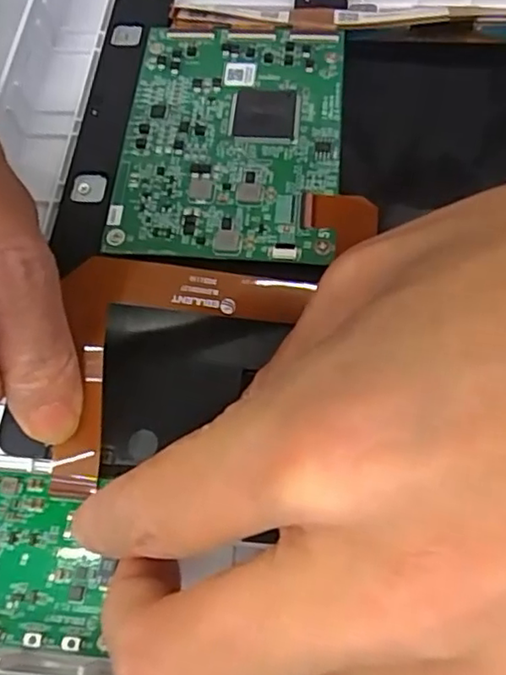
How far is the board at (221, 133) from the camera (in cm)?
19.7
